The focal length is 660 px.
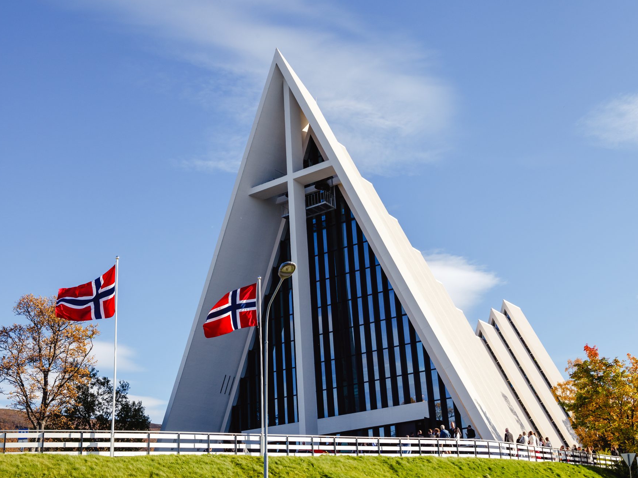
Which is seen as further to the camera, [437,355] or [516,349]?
[516,349]

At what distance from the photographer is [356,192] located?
125 feet

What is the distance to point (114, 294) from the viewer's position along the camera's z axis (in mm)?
21682

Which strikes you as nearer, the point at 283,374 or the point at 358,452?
the point at 358,452

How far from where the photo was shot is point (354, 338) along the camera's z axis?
3909cm

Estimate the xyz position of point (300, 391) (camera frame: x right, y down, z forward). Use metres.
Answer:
(-1.03, 8.37, 36.51)

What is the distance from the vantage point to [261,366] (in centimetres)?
1965

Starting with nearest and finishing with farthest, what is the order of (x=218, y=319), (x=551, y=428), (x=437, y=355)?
(x=218, y=319), (x=437, y=355), (x=551, y=428)

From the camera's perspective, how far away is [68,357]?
35.9 metres

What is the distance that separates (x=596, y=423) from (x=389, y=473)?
17979 millimetres

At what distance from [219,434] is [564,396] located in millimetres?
26936

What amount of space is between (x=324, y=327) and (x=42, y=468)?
2409cm

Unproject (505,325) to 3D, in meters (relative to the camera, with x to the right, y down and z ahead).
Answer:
(19.60, 9.14, 69.69)

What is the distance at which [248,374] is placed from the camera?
43.6 metres

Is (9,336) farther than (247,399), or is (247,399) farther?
(247,399)

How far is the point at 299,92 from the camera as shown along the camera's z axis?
41028mm

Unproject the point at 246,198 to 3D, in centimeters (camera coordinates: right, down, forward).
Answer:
(-464, -258, 4270)

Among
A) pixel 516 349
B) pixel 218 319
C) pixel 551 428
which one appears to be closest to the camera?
pixel 218 319

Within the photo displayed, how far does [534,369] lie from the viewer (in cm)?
6762

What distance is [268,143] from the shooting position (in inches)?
1709

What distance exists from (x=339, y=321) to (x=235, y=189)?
10.7 meters

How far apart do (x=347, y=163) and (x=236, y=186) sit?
729cm

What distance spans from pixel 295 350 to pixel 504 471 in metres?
14.7
